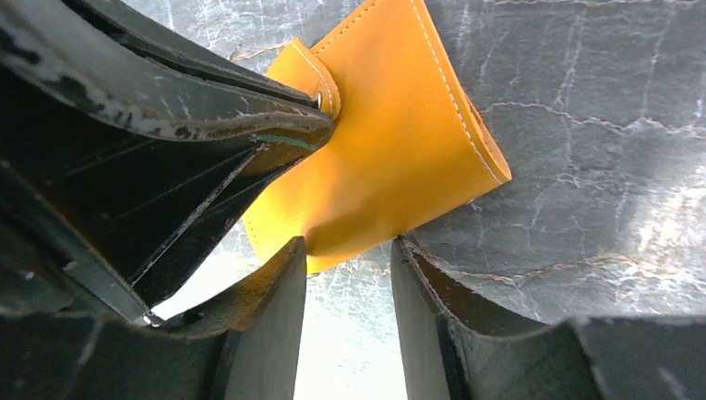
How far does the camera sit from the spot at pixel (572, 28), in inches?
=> Approximately 4.4 inches.
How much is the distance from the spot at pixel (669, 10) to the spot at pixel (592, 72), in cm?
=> Approximately 2.1 centimetres.
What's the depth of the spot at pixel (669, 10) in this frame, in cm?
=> Approximately 9.9 centimetres.
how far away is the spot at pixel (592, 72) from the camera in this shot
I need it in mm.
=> Approximately 110 millimetres.
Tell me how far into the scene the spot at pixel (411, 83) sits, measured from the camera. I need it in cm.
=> Approximately 12.3 centimetres.
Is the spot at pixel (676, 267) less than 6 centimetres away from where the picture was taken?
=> No.
